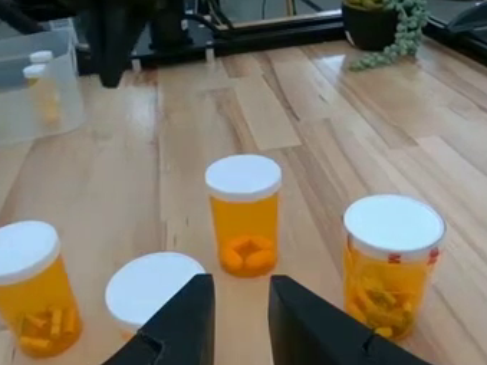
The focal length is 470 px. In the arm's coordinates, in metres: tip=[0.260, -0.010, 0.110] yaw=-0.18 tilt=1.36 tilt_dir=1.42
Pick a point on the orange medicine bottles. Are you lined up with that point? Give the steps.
Orange medicine bottles: at (246, 217)
Spot straight below the gripper: below the picture
Gap right in the picture ≈ 0.007 m
Gap up in the picture ≈ 0.145 m
Picture right, in the arm's axes = (cos(yaw), sin(yaw)) = (cos(-0.18), sin(-0.18)) = (0.984, -0.179)
Picture up, in the arm's axes = (-sin(yaw), cos(yaw)) = (0.179, 0.984)
Move = gap right × picture right + gap up × picture up = 0.007 × (0.984, -0.179) + 0.145 × (0.179, 0.984) = (0.033, 0.141) m
Target = tip + move = (0.260, -0.010) + (0.033, 0.141) = (0.293, 0.131) m
Distance to move = √(0.033² + 0.141²) = 0.145 m
Lined up (within 0.02 m)? 0.145 ≥ 0.02, so no
